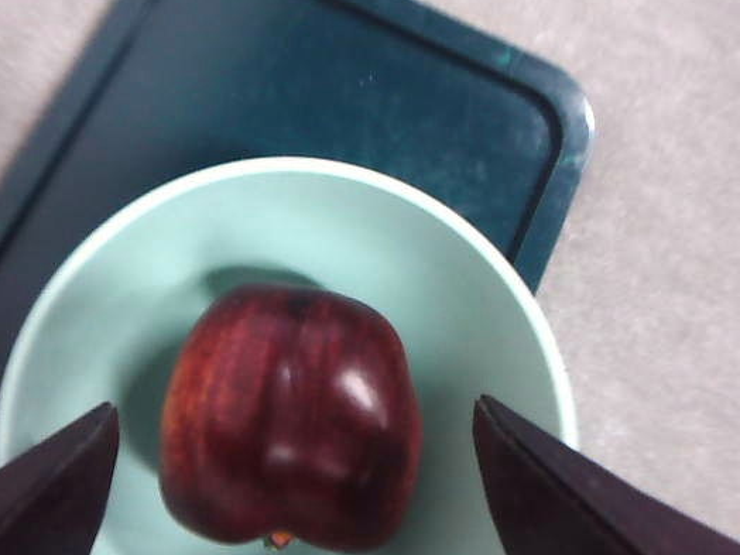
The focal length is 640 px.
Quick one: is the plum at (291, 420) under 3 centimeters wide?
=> No
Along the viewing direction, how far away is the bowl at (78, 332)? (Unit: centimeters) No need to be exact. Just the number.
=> 16
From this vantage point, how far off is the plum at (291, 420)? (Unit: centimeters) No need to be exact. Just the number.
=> 14
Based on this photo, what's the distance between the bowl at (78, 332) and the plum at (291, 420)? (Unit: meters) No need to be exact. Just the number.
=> 0.06
